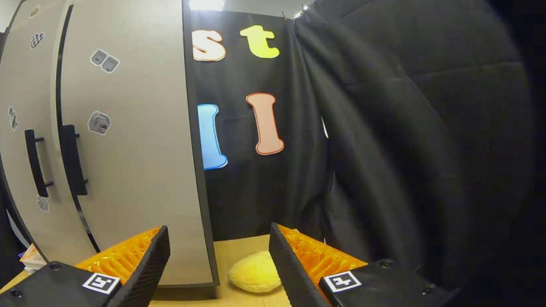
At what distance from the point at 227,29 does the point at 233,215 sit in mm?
1055

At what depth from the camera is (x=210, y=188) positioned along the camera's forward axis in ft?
2.642

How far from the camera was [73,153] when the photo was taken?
0.222 m

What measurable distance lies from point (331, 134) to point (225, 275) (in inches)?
32.35

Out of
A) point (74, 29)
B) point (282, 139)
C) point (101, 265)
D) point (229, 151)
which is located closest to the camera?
point (101, 265)

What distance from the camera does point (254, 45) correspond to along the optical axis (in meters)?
0.958

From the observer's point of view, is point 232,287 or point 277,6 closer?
point 232,287

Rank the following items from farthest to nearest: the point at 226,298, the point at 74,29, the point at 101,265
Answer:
the point at 226,298, the point at 74,29, the point at 101,265

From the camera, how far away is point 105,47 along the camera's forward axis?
0.744ft

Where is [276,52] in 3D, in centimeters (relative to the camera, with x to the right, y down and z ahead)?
(4.8, -60.8, 101.4)

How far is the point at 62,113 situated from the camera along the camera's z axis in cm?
21.4

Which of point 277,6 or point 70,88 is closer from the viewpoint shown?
point 70,88

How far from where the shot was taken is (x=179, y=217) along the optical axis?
0.356 m

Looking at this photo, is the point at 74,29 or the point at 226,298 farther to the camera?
the point at 226,298

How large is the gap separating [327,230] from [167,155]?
38.58 inches

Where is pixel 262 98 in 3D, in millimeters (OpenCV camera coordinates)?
(-39, -279, 916)

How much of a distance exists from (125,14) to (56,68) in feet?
0.572

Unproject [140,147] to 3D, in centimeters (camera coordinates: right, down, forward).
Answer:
(-21.7, -0.9, 29.7)

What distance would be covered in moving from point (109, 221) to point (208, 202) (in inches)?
20.77

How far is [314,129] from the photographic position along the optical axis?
3.422 ft

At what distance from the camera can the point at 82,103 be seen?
22.9 cm

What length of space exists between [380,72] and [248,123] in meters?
0.598

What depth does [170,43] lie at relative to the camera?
28.3 centimetres
